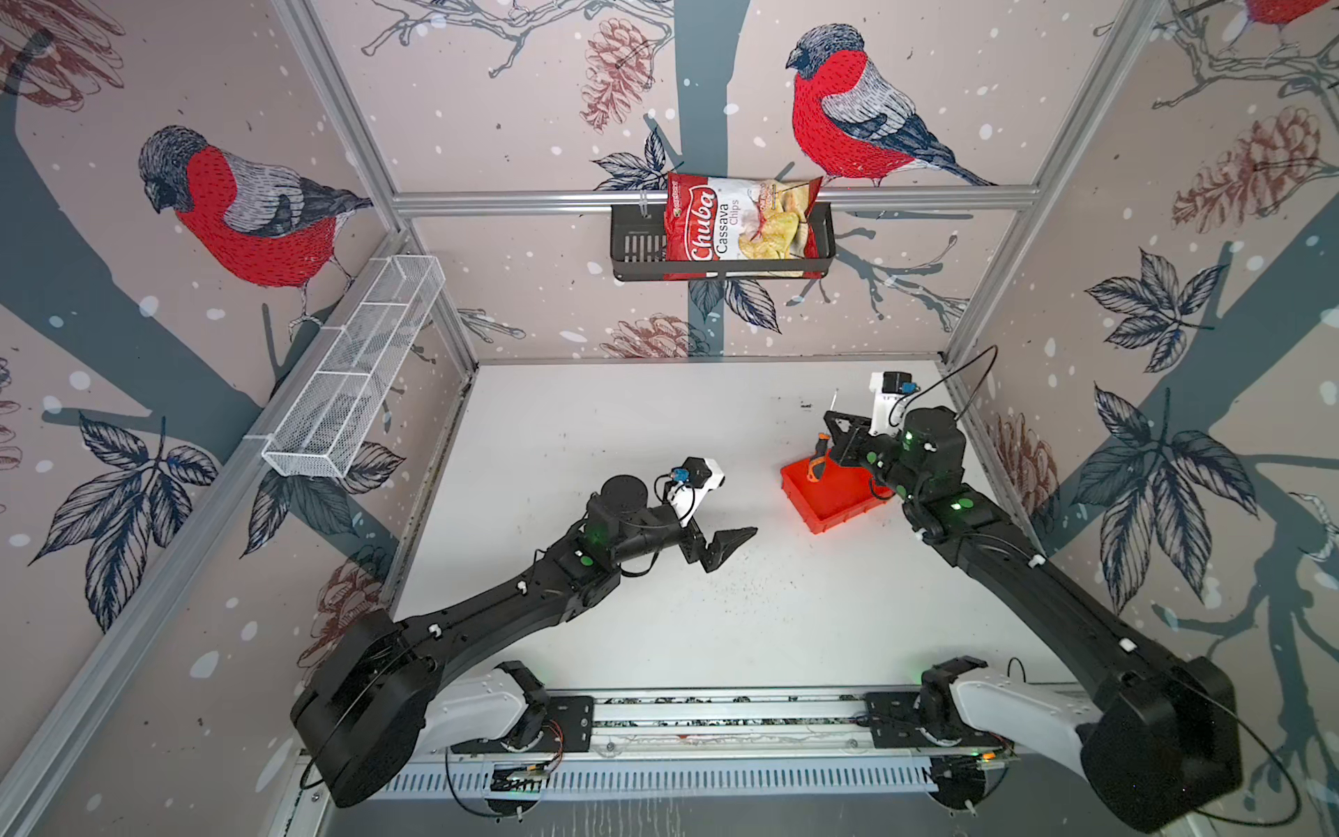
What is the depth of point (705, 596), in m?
0.876
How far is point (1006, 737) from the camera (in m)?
0.569
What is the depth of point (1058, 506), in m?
0.928
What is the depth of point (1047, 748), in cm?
51.5
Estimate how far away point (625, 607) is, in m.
0.866
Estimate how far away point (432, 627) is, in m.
0.460
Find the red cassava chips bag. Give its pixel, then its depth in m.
(735, 224), 0.890 m
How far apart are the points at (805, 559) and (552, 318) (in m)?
0.766
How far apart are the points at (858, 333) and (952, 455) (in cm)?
69.4
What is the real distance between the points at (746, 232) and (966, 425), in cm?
67.1
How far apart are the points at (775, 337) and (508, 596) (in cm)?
89.3
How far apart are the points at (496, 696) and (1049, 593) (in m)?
0.605
